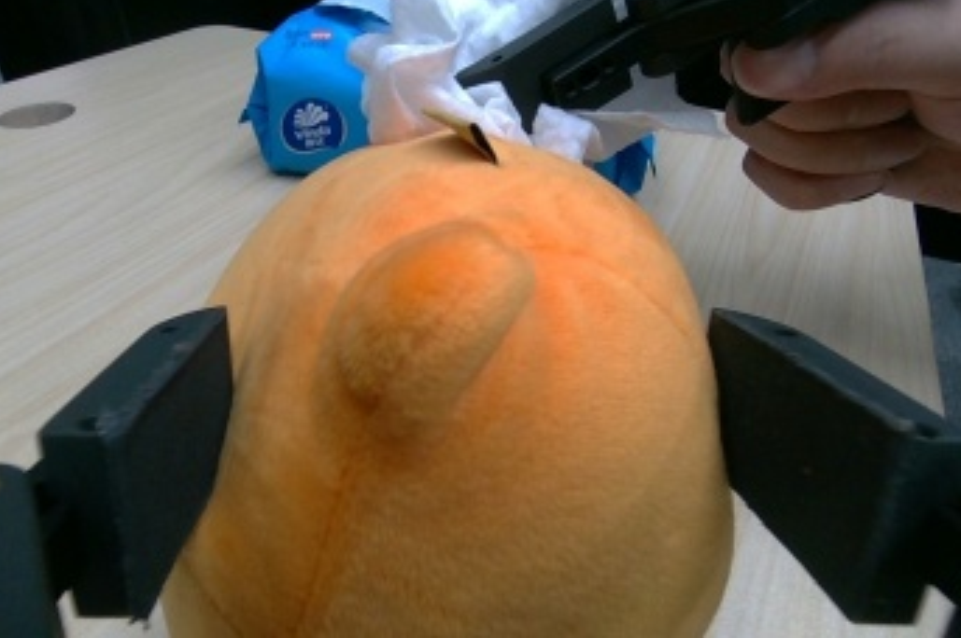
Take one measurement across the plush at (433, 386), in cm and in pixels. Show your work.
True size ≈ 6.6 cm
Opposite edges: (236, 386), (713, 386)
Size in pixels = 713 - 236 = 477 px
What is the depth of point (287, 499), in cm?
7.4
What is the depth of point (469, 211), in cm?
8.4
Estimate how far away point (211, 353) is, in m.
0.081
